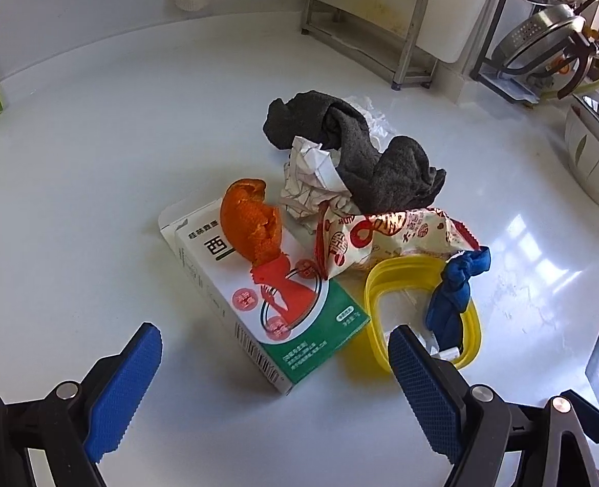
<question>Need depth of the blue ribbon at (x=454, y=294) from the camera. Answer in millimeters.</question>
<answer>156 mm</answer>
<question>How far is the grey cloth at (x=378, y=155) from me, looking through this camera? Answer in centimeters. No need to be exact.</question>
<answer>16 cm</answer>
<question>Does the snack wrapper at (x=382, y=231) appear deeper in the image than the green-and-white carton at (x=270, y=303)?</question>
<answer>yes</answer>
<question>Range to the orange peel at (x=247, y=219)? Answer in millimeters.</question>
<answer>138 mm</answer>
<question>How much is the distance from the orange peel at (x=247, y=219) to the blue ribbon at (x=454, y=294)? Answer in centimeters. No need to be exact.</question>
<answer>12 cm</answer>
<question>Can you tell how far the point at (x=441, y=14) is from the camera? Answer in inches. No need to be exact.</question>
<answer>10 in</answer>
